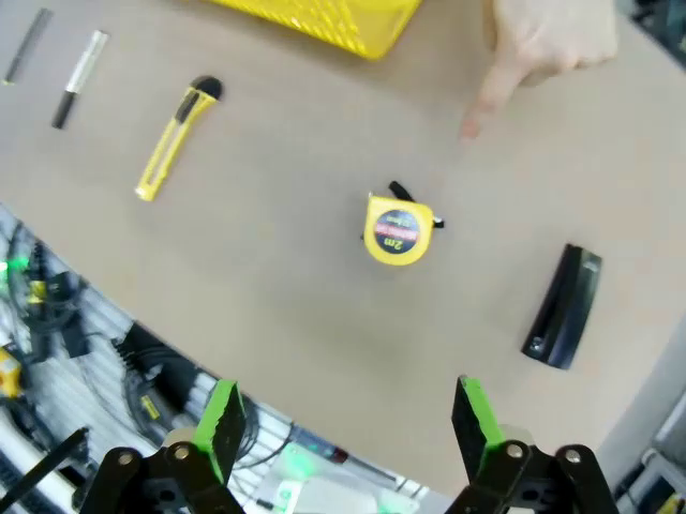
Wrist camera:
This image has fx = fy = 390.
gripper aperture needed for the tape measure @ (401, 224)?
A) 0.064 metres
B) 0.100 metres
A
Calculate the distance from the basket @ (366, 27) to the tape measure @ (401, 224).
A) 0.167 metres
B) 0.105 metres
A
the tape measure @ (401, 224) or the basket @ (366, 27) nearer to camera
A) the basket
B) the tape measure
A
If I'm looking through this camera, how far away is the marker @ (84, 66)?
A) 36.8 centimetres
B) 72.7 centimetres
A
